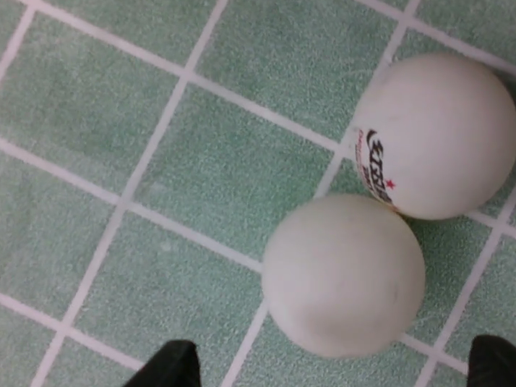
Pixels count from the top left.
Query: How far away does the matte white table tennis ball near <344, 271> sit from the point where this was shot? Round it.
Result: 15 cm
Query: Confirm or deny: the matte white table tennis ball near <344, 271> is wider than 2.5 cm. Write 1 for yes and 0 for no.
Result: 1
